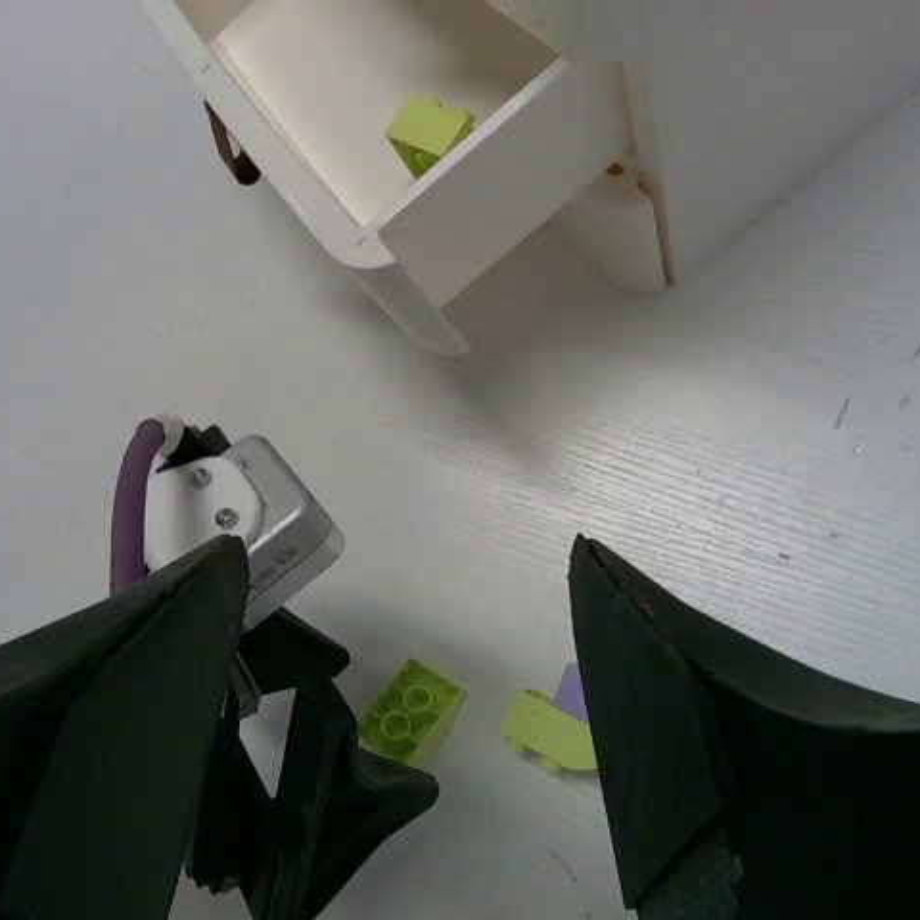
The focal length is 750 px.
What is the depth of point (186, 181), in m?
0.510
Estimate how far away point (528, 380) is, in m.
0.384
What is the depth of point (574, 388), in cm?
37.3
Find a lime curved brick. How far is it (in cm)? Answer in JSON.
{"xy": [403, 727], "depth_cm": 33.6}
